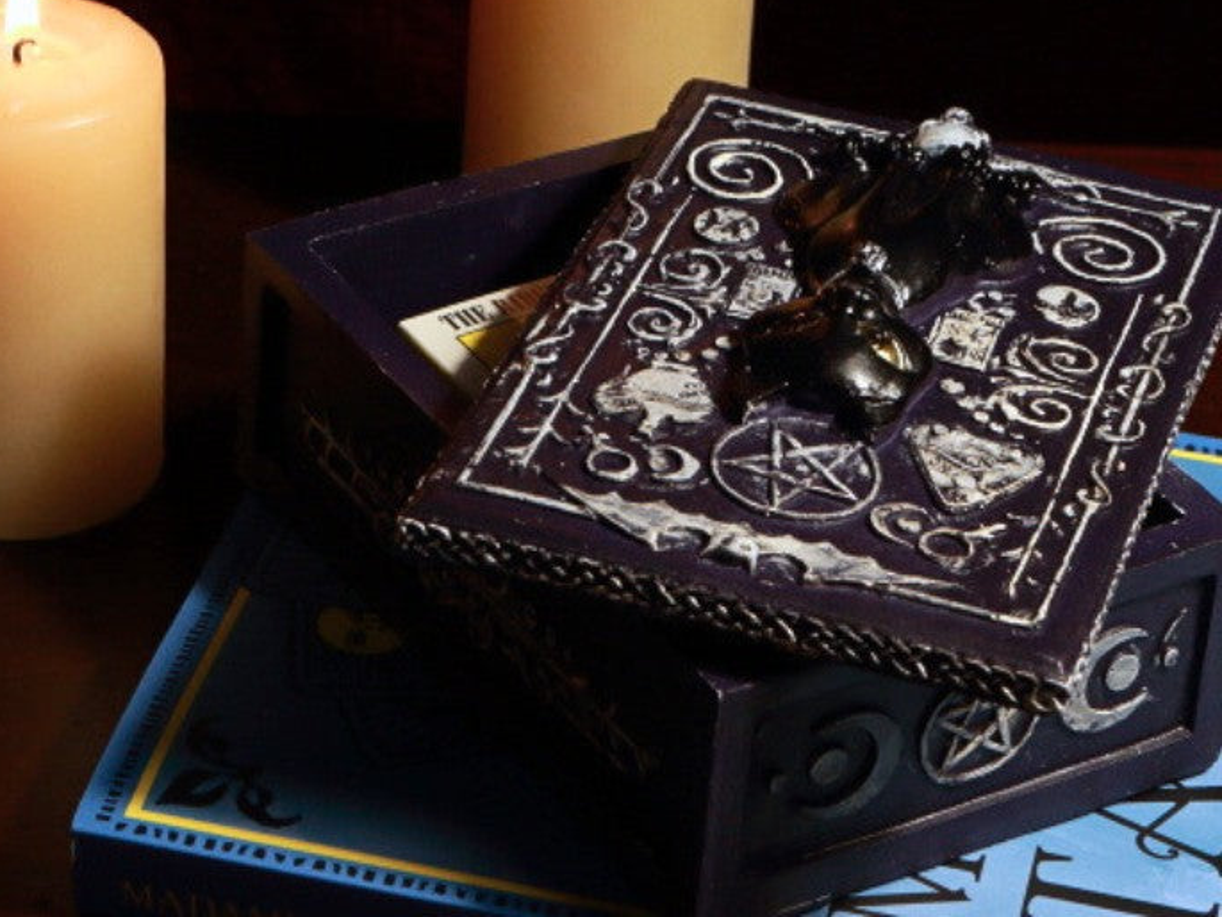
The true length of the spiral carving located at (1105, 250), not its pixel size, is 2.4 centimeters.
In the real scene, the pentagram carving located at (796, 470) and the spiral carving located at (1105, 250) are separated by 9.7 centimeters, point to point.
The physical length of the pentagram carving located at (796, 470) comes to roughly 2.8 centimeters.
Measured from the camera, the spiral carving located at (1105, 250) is 86.5 centimeters away.
